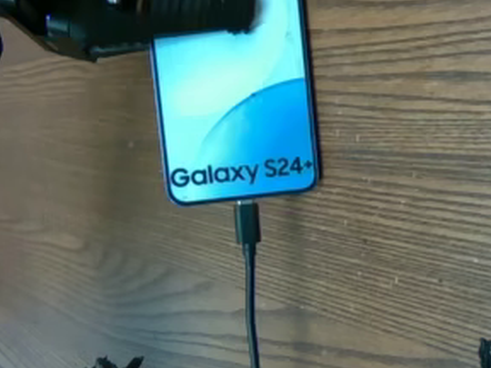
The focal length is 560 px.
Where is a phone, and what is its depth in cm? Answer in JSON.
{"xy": [232, 77], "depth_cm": 27.8}
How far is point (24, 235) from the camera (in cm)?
58.2
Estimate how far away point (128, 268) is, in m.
0.43
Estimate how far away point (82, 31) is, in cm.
24.0
